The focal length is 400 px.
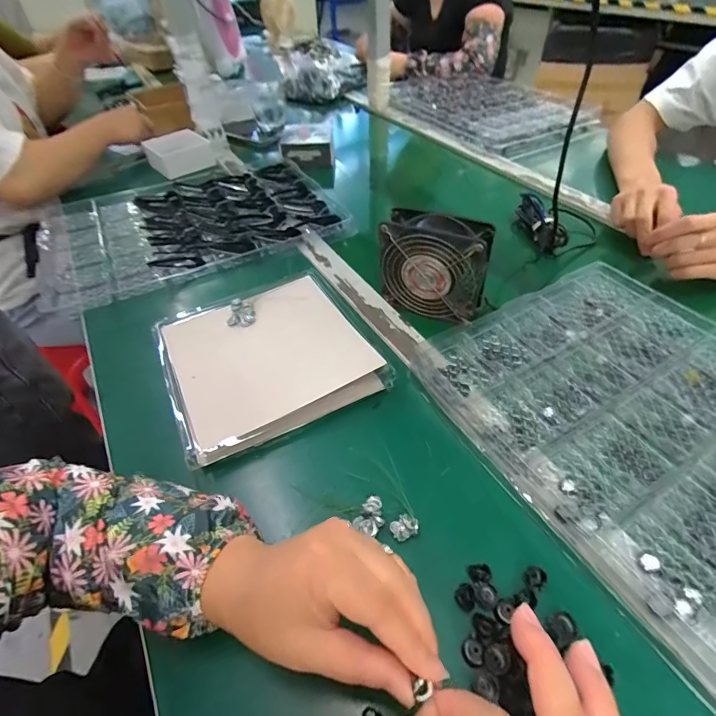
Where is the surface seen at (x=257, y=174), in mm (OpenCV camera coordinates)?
(-195, -355, 781)

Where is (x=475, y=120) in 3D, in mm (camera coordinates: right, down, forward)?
(277, -558, 951)

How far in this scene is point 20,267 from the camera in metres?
0.838

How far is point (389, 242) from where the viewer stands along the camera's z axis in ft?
1.539

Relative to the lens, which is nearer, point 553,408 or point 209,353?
point 553,408

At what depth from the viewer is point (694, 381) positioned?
15.73 inches

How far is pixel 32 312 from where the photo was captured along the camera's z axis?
86.3cm

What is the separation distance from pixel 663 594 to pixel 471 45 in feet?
5.029

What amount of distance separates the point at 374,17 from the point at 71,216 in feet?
2.816

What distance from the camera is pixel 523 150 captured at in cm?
86.5

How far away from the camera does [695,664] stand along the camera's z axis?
0.834ft

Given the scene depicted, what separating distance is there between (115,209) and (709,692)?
0.940m

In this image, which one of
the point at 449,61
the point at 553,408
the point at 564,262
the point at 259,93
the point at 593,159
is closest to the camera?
the point at 553,408

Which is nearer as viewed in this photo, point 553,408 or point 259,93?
point 553,408

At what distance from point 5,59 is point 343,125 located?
2.627 feet

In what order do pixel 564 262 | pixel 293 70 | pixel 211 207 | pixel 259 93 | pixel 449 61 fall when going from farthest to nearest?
1. pixel 293 70
2. pixel 449 61
3. pixel 259 93
4. pixel 211 207
5. pixel 564 262

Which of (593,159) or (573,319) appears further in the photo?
(593,159)

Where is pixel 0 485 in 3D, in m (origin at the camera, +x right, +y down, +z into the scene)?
(-0.229, 0.081, 0.258)

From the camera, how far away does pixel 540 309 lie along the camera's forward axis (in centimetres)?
48.0

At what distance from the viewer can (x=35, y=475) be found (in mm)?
283

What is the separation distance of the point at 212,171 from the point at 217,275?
35.8 cm

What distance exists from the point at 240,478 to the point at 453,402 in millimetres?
212

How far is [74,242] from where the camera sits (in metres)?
0.658
